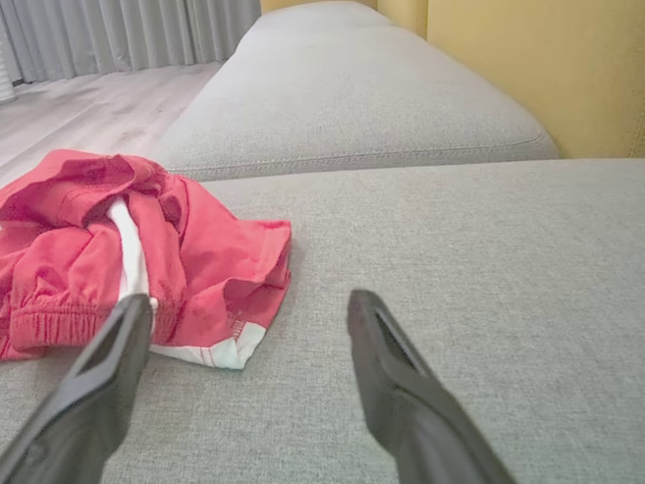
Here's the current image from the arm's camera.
- What's nearer the camera in this picture, the point at 70,124 or the point at 191,64?
- the point at 70,124
- What's nearer the camera in this picture, the point at 445,123 or the point at 442,233?
- the point at 442,233
- What's nearer the camera in this picture, the point at 244,300 or the point at 559,165?
- the point at 244,300
- What is the distance between the camera and the point at 91,37 (cm)?
- 349.0 centimetres
- From the point at 70,124, how far is the point at 91,37 (cm)?
- 161.3 centimetres
